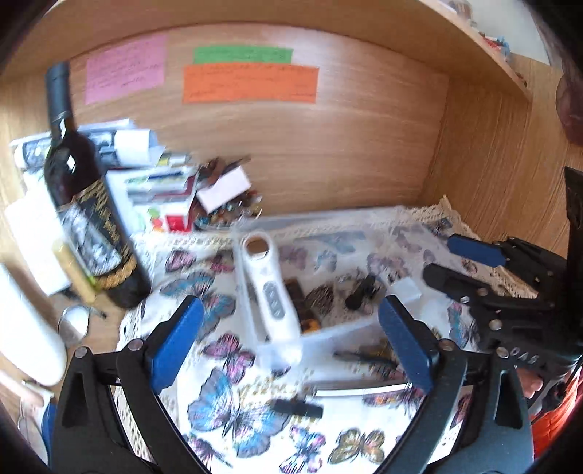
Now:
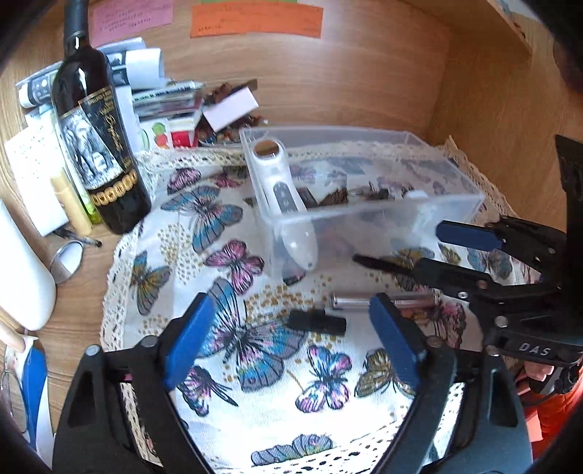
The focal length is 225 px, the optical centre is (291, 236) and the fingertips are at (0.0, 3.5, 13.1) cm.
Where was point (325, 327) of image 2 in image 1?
[305, 411]
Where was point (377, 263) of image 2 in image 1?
[356, 356]
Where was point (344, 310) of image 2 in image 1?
[323, 397]
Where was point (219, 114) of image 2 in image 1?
[212, 195]
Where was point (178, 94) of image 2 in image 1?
[170, 181]
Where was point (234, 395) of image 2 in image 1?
[230, 460]
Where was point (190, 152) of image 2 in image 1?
[185, 236]
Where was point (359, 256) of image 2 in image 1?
[339, 351]
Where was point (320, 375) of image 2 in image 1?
[300, 448]
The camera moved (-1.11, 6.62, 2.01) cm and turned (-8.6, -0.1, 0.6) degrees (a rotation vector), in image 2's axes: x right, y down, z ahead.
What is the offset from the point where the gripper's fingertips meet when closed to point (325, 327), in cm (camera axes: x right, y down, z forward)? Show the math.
Match in image 1: (305, 411)
Lens distortion: too large to triangulate
Depth by eye ≈ 15.7 cm
Right of the camera ≈ 2.5 cm
Down from the camera ≈ 6.8 cm
Offset = (right, down, depth) - fingertips = (2.5, 6.8, 15.7) - (0.0, 3.5, 13.1) = (2.5, 3.3, 2.6) cm
Would closing now pinch that exact spot? no
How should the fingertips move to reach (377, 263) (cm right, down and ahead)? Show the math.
Match in image 1: (356, 356)
Lens distortion: too large to triangulate
Depth by eye ≈ 19.7 cm
Right of the camera ≈ 7.9 cm
Down from the camera ≈ 2.5 cm
Offset = (right, down, depth) - fingertips = (7.9, 2.5, 19.7) - (0.0, 3.5, 13.1) = (7.9, -1.0, 6.6) cm
Would closing now pinch that exact spot? no
